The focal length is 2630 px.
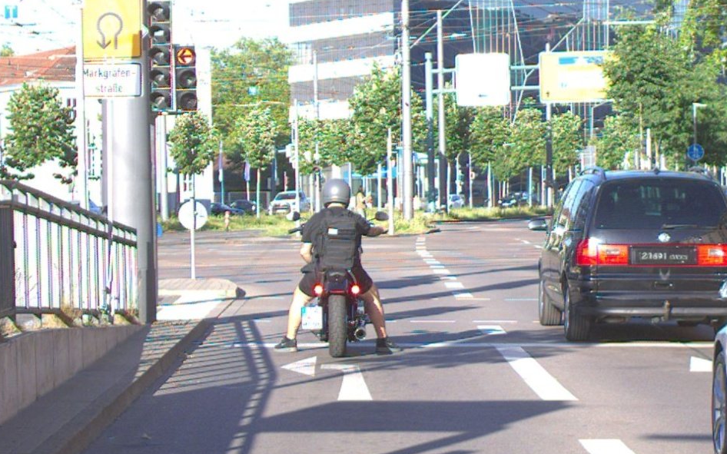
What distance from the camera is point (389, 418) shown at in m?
17.7

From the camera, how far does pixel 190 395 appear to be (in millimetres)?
19709

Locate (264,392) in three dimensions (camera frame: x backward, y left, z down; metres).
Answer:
(-19.96, 0.75, 1.24)

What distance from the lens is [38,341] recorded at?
1664cm

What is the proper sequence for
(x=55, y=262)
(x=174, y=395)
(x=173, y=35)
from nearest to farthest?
1. (x=55, y=262)
2. (x=174, y=395)
3. (x=173, y=35)

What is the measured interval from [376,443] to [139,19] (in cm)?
884

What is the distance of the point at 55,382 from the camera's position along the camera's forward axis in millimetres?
16839

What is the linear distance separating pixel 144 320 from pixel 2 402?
10.9 meters

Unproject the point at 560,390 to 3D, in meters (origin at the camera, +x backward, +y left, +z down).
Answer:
(-20.15, -1.51, 1.24)

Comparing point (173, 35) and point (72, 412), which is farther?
point (173, 35)

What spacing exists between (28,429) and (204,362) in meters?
7.86

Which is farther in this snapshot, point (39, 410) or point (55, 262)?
point (55, 262)

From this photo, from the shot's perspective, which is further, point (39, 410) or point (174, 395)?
point (174, 395)

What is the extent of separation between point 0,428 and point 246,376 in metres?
7.26

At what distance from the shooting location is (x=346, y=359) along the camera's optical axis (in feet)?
77.4

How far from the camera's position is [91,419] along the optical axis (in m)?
16.2

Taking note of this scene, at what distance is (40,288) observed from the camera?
1742 cm

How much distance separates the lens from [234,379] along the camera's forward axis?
2145 centimetres

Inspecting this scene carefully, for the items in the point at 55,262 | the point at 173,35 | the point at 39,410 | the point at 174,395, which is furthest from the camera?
the point at 173,35

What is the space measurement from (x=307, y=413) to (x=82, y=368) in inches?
65.5

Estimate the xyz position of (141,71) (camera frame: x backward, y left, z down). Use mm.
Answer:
(-23812, 2010, -1402)

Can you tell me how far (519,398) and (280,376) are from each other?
2.91 meters

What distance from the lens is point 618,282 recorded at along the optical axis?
25.2 m
